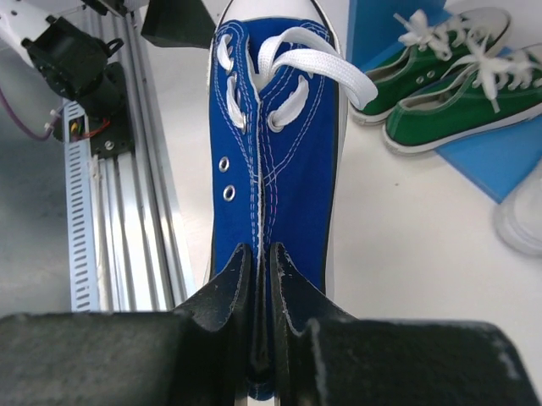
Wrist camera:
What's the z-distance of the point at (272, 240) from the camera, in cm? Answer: 14.0cm
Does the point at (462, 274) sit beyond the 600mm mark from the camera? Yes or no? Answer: No
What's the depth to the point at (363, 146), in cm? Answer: 46.6cm
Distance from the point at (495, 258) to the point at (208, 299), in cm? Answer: 41.1cm
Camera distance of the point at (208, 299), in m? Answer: 0.083m
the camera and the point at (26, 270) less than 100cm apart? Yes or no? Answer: Yes
